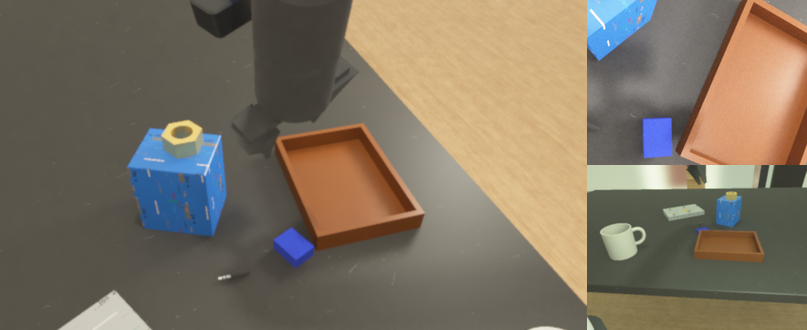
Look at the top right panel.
nearer the camera? the block @ column 657, row 137 or the box @ column 600, row 6
Answer in JSON.

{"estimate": "box"}

I need to know: is the spot at pixel column 616, row 33 nearer the camera than the spot at pixel column 648, row 116 is? Answer in JSON.

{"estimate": true}

Need depth of the tray @ column 763, row 97 from the camera. Give it in inches. Answer in JSON.

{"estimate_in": 12.2}

Which is the more faraway one, the spot at pixel column 733, row 64 or the spot at pixel column 590, row 73? Answer in JSON.

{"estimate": "spot at pixel column 733, row 64"}

The spot at pixel column 682, row 73 closer than 20 inches to the lens? Answer in JSON.

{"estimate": true}

At what distance from the camera does the spot at pixel column 687, row 35 appear (inches)? Answer in JSON.

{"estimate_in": 11.5}

